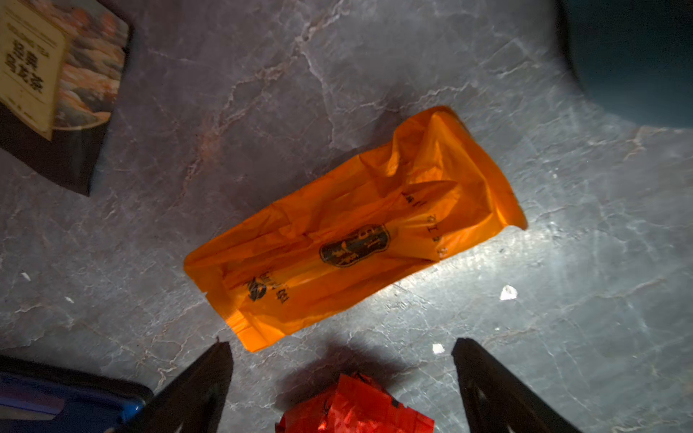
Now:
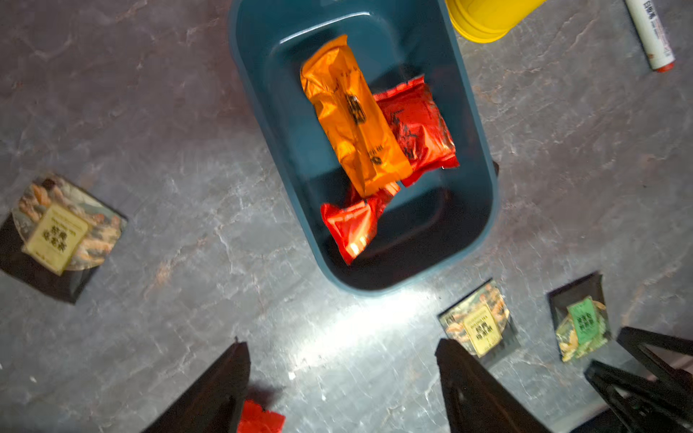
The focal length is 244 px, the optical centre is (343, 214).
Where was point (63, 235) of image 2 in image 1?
[32, 58]
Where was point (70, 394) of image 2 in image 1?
[116, 324]
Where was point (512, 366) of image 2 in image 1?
out of view
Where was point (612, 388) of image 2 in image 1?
moved
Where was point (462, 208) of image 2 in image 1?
out of view
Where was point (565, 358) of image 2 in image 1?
out of view
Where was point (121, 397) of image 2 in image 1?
[179, 339]
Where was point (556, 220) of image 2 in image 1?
out of view
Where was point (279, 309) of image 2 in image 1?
hidden
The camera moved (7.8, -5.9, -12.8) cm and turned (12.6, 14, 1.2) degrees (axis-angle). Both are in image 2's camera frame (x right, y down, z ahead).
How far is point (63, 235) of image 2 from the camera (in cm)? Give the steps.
Same point in image 1: (32, 58)
Lens distortion: small, but non-square pixels can throw off triangulation
Depth by eye ≈ 21.4 cm
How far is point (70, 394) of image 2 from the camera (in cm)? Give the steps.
Same point in image 1: (116, 324)
Lens distortion: small, but non-square pixels can throw off triangulation
Depth by eye ≈ 22.8 cm
